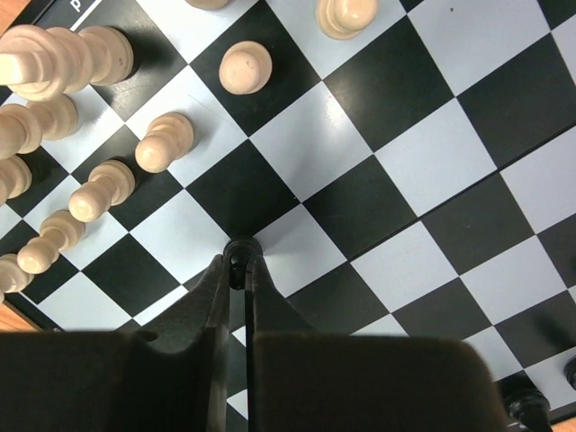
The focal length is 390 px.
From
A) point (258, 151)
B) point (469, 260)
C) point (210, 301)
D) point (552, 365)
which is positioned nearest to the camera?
point (210, 301)

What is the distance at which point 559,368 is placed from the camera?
18.4 centimetres

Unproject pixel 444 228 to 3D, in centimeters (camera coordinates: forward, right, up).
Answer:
(15.3, 5.9, -0.5)

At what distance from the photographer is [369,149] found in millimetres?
139

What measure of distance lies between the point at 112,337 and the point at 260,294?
0.069 meters

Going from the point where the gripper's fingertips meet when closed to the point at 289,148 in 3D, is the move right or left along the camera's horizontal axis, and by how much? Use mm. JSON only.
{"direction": "right", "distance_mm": 18}

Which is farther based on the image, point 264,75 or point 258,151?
point 258,151

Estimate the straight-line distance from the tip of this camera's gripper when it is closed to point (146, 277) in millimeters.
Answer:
46

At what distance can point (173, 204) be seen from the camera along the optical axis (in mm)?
147

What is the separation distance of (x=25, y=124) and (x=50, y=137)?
17mm

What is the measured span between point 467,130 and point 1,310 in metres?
0.231

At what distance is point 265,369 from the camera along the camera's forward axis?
3.2 cm

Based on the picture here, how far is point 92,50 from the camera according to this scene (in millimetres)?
103

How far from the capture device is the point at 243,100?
13.1 centimetres

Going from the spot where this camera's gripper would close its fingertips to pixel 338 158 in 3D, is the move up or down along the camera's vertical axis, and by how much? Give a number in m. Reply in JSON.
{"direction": "up", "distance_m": 0.039}

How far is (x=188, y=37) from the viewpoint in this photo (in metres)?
0.122

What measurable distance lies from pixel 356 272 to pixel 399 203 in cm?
3.3

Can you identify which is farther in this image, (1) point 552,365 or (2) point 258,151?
(1) point 552,365

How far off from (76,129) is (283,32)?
0.080 m

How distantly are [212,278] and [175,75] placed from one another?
6.9 cm

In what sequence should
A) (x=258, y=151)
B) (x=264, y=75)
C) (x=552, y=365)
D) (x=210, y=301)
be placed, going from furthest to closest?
(x=552, y=365), (x=258, y=151), (x=264, y=75), (x=210, y=301)

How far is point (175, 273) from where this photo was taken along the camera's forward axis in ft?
0.527

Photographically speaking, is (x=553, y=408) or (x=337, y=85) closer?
(x=337, y=85)

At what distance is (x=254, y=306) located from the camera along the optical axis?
0.303ft

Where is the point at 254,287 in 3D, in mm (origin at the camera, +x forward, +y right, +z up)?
(105, -9, -19)

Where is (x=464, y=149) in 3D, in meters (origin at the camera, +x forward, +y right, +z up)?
(0.140, 0.061, 0.023)

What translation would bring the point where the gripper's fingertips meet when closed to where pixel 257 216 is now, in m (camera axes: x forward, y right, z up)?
(0.001, 0.006, 0.018)
